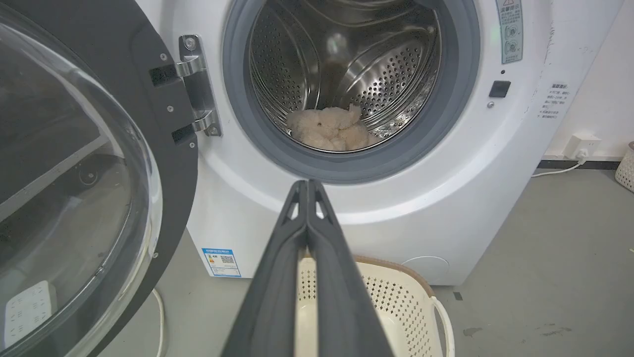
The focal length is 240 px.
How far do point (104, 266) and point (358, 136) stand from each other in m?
0.493

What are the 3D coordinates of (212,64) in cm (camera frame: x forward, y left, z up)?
(32.5, 13.7, 14.7)

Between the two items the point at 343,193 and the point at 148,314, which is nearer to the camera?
the point at 343,193

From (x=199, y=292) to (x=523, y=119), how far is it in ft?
2.408

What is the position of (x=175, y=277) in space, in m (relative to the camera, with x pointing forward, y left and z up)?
(0.624, 0.360, -0.277)

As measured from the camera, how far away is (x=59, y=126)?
0.202 metres

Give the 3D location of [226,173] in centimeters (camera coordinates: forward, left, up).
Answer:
(41.6, 15.0, -0.2)

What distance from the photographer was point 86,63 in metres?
0.205

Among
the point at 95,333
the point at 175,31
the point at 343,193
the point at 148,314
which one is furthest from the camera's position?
the point at 148,314

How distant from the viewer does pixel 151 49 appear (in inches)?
9.93

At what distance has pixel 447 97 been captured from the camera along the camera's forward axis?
33.5 cm

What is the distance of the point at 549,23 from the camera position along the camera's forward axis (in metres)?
0.255

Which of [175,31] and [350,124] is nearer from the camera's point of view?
[175,31]

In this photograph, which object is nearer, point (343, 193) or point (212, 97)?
point (212, 97)

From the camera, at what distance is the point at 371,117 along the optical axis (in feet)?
1.884

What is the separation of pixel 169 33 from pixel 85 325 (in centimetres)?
33.0

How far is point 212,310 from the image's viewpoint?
558 millimetres

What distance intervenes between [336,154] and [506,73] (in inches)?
11.40

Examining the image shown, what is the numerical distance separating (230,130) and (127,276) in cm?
23.3

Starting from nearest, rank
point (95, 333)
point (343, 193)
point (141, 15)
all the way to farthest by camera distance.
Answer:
1. point (95, 333)
2. point (141, 15)
3. point (343, 193)

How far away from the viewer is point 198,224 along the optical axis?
1.579 feet

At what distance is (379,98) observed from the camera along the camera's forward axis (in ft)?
1.863

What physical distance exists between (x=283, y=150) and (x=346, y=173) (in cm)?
11.5
